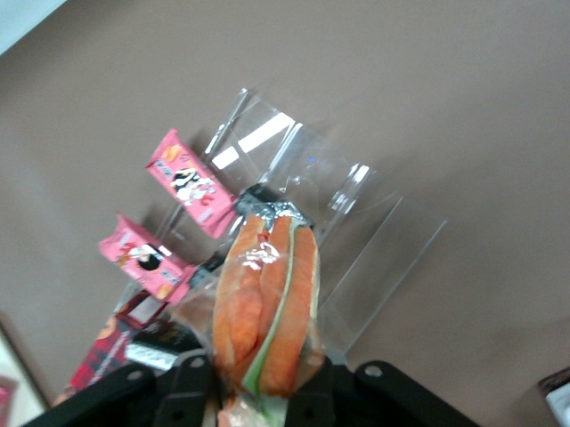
The true width of the pink snack packet seen at column 175, row 165 is five centimetres.
The span of the pink snack packet seen at column 175, row 165 along its longest direction is twelve centimetres.
Along the camera's viewing axis, the pink snack packet seen at column 175, row 165 is thirty-eight centimetres out.
